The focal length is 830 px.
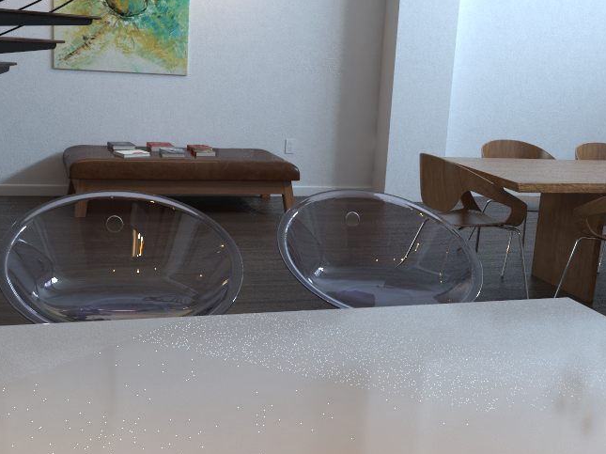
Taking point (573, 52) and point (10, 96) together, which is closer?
point (10, 96)

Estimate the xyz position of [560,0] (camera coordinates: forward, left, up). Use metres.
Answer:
(8.23, -2.58, 2.27)

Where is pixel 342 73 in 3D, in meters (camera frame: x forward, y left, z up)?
(7.70, -0.37, 1.42)

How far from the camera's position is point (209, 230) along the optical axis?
2.01 m

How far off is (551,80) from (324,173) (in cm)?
260

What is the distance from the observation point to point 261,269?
17.2ft

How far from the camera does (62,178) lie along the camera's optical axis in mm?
7147

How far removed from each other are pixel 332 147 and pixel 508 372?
6465 mm

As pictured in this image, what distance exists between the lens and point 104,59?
7.03 metres

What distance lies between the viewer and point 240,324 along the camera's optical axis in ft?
5.30

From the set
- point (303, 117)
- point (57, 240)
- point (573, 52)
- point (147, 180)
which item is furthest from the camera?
point (573, 52)

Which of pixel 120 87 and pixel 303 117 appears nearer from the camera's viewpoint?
pixel 120 87

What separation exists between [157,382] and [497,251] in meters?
5.04

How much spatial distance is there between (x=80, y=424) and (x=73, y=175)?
5328 millimetres

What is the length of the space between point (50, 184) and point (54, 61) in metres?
1.03

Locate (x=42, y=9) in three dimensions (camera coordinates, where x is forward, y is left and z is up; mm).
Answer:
(6806, 2092, 1748)

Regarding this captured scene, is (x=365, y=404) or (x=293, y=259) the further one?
(x=293, y=259)

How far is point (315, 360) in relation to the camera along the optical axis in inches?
57.2

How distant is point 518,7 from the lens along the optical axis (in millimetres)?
8103

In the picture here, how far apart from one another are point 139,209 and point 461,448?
45.3 inches

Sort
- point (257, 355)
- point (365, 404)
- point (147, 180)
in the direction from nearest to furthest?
point (365, 404) < point (257, 355) < point (147, 180)

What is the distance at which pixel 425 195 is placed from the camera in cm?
484

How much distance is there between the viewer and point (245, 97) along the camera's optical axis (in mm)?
7472
